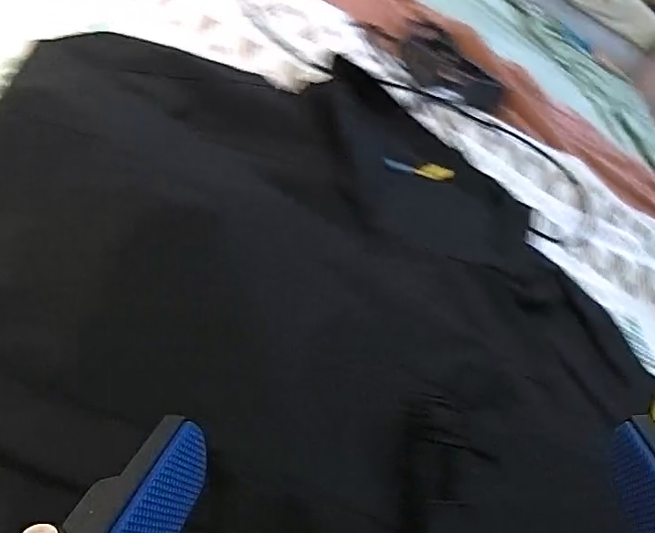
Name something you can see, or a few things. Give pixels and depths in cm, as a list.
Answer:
- large black shirt (236,325): 28.7 cm

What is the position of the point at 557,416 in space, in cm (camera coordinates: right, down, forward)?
(16.3, 10.9, 37.0)

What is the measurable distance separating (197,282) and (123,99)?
139 mm

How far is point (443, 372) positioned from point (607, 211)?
0.397m

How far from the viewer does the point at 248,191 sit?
34.1cm

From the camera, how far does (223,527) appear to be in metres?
0.221

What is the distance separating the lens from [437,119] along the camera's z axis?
0.550m

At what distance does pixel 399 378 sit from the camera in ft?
1.042

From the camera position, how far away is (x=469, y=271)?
16.18 inches

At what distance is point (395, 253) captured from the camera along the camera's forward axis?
0.384 m

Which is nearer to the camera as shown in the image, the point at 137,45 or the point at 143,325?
the point at 143,325

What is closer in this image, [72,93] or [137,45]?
[72,93]

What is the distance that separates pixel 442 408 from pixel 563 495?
108 mm

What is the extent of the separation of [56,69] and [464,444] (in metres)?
0.347

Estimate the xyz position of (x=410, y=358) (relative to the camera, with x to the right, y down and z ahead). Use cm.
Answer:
(4.9, 5.6, 33.2)

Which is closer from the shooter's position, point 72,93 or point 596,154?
point 72,93

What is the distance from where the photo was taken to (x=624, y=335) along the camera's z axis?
487 mm

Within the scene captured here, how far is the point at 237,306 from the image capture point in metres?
0.294
